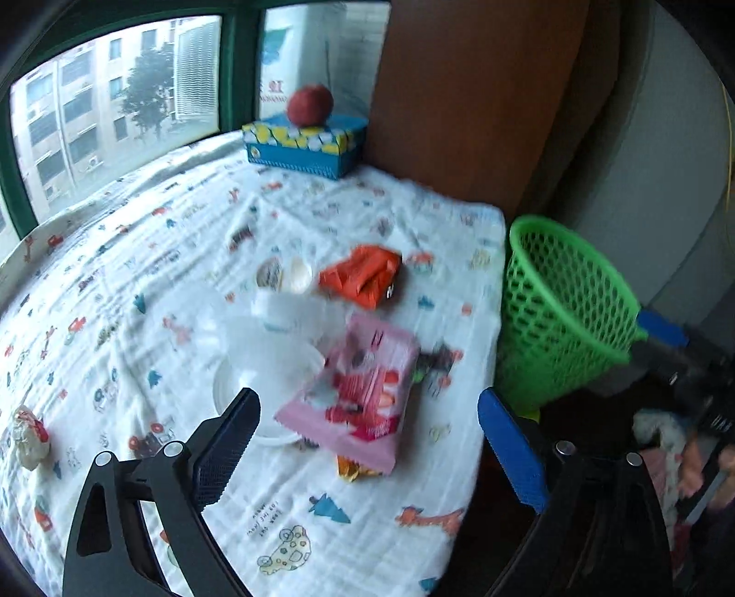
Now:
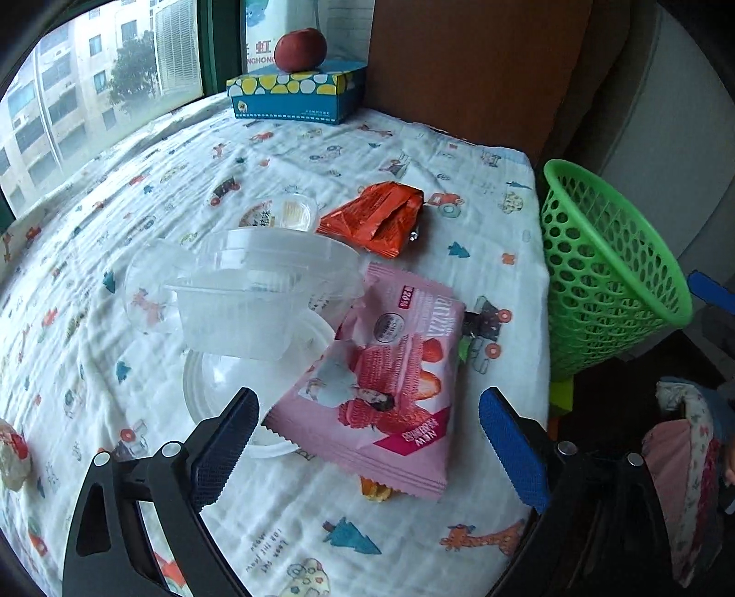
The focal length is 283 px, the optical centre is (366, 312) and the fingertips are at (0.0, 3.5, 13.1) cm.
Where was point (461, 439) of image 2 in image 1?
[411, 445]
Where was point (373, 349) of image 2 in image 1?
[351, 375]
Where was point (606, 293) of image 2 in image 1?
[555, 335]
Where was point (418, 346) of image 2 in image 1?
[382, 374]
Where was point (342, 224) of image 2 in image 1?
[336, 279]
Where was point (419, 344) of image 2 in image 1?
[383, 372]
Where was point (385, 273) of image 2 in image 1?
[363, 321]
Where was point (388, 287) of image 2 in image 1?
[365, 332]
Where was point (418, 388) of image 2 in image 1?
[379, 401]
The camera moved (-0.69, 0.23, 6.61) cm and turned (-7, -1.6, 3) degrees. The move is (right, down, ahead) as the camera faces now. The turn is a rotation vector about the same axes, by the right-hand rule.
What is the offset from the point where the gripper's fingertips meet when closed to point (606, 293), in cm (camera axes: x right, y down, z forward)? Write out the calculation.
Match in image 1: (555, 335)
Lens distortion: too large to triangulate
Depth ≈ 19.7 cm
Right of the camera ≈ 22.9 cm
Down from the camera ≈ -1.8 cm
From the fingertips = (right, down, depth) - fingertips = (22.9, -1.8, 19.7) - (0.0, 3.5, 13.1) = (22.9, -5.3, 6.6) cm
Would the fingertips close on that exact spot? no
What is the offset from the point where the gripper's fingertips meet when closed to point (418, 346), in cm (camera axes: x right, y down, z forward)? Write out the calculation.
Match in image 1: (382, 374)
Lens distortion: small
Corrected for the turn = (382, 374) rotated by (7, 1.6, -3) degrees = (392, 338)
Disparity in x = 392 - 418 = -26 px
Pixels from centre = 392 - 366 = 26 px
Depth = (focal length · move right - pixels from centre · move ahead) / disparity = (283 · (-0.69) - 26 · 6.61) / (-26) = (-195.27 - 171.86) / (-26) = -367.13 / (-26) = 14.1 cm
Right of the camera = (x - centre x) · depth / focal length = (418 - 366) · 14.1 / 283 = 2.6 cm
Down from the camera = (y - centre y) · depth / focal length = (346 - 312) · 14.1 / 283 = 1.7 cm
From the fingertips = (right, down, depth) - fingertips = (2.6, 1.7, 14.1) - (0.0, 3.5, 13.1) = (2.6, -1.8, 1.0) cm
Would the fingertips close on that exact spot? maybe
